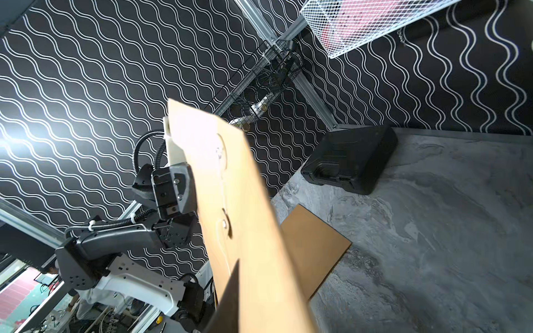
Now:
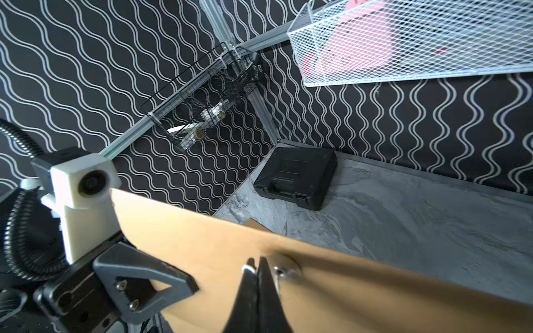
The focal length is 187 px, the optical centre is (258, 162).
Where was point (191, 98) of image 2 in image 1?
[241, 97]
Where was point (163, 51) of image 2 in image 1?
[216, 63]
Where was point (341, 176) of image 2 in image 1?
[402, 155]
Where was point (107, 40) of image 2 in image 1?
[177, 66]
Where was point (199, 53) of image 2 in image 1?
[245, 57]
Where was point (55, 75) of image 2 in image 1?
[150, 99]
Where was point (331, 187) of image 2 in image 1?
[388, 169]
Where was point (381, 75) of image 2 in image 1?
[397, 20]
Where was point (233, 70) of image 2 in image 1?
[278, 63]
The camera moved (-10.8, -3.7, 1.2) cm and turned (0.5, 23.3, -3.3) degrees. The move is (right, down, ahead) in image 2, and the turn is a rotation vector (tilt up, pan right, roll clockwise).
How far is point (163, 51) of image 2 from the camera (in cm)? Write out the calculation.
Same point in image 1: (216, 63)
Lens distortion: small, but non-square pixels can throw off triangulation
Depth ≈ 58.0 cm
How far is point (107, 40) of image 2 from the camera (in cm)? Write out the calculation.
Same point in image 1: (177, 66)
Lens distortion: small, but non-square pixels can throw off triangulation
Depth ≈ 49.5 cm
